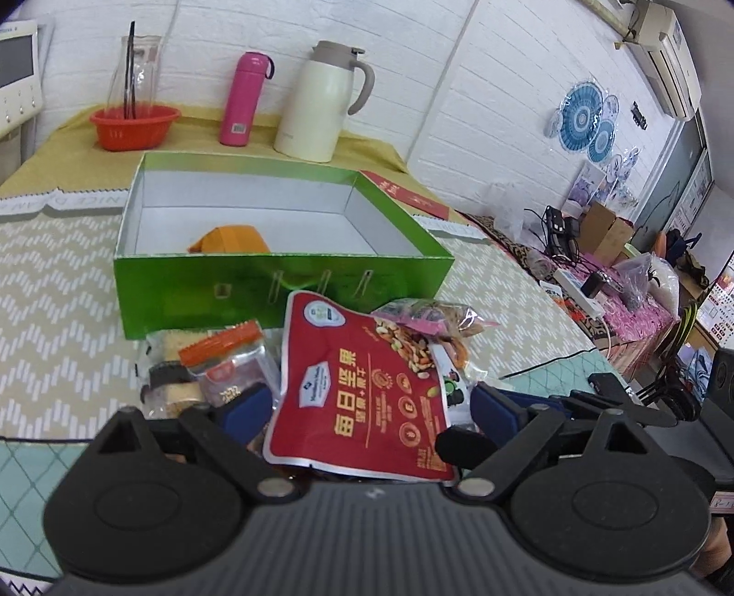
Say the depth of the point at (651, 339). -> 110.9 cm.
Please tell me the depth of the green box at (275, 294) as seen from the camera. -> 23.1 cm.
Of the point at (113, 206) and the point at (245, 34), which has the smaller depth? -> The point at (113, 206).
Hey, which is nearer the camera, the point at (391, 294) or the point at (230, 262)? -> The point at (230, 262).
Camera-wise, the point at (330, 101) or the point at (403, 269), which is closer? -> The point at (403, 269).
Say how far the point at (113, 206) is from the point at (651, 339). -> 170.3 cm.
